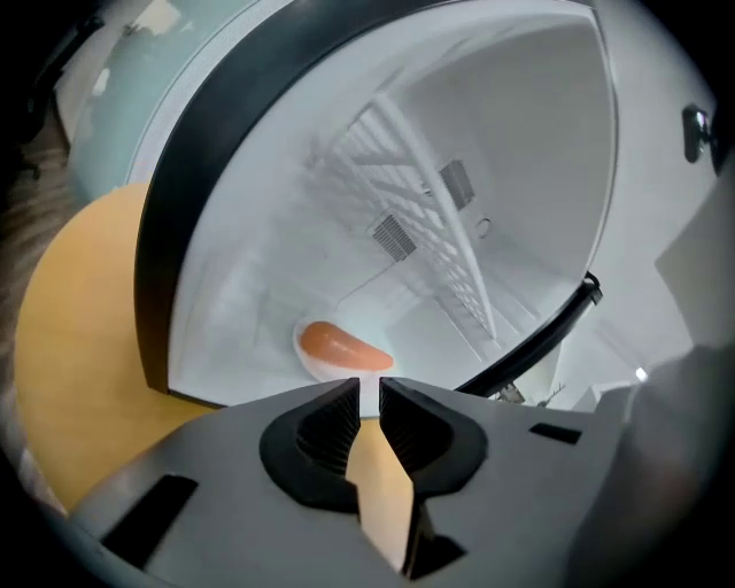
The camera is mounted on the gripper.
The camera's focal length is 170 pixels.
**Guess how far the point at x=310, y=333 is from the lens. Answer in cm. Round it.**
About 21 centimeters.

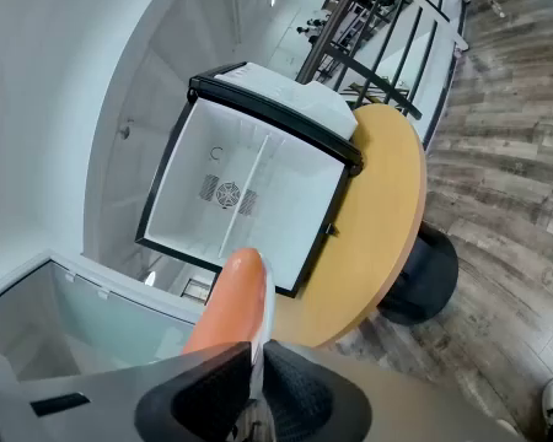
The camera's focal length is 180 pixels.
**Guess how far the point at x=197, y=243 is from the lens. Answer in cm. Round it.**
About 54 centimeters.

